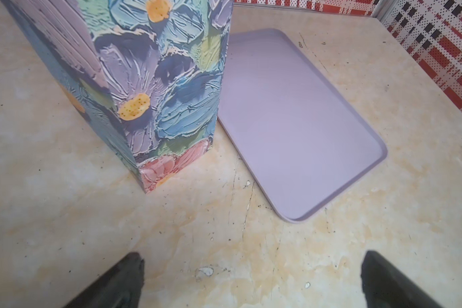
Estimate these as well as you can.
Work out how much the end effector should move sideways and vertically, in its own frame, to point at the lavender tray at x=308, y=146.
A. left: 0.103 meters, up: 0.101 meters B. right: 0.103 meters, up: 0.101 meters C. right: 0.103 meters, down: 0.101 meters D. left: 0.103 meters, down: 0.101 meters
C

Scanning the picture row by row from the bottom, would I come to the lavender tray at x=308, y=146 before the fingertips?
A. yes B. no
B

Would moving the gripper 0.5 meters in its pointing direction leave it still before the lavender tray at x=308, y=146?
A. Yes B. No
B

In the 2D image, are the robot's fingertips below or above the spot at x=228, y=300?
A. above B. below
A

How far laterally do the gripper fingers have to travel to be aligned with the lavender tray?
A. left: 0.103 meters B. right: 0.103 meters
B

